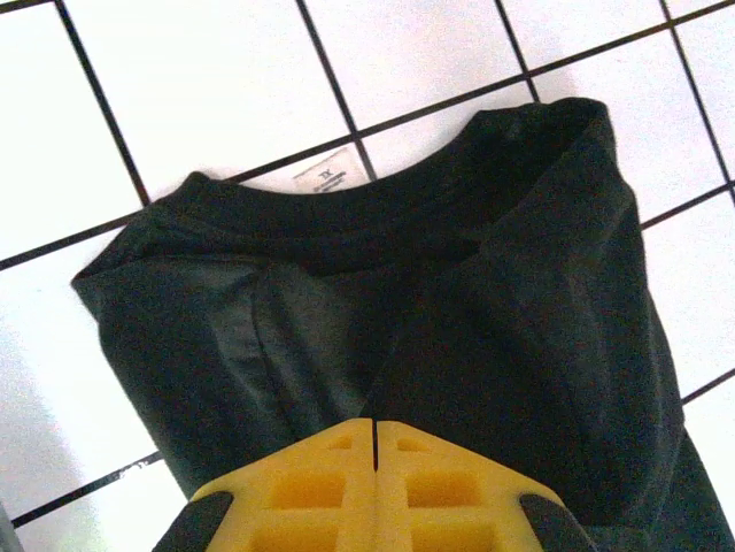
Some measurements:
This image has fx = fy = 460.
<question>Let me know the depth of the surface at (463, 500). Give it in inches.</question>
<answer>Around 2.7 inches</answer>
<question>Locate a small white label and estimate the distance from the camera (inches). Not visible? Then just say "absent".</question>
<answer>(330, 173), 8.5 inches</answer>
